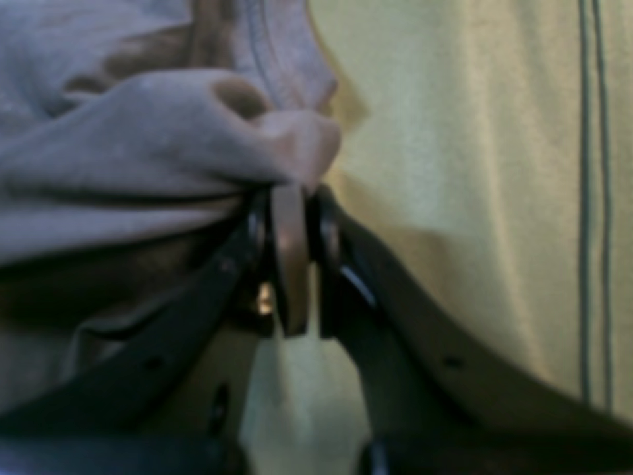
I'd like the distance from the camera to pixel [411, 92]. 5.9 in
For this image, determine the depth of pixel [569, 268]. 5.3 in
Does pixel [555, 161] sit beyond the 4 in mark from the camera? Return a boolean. True
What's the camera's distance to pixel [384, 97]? 6.0 in
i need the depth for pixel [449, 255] 5.6 in
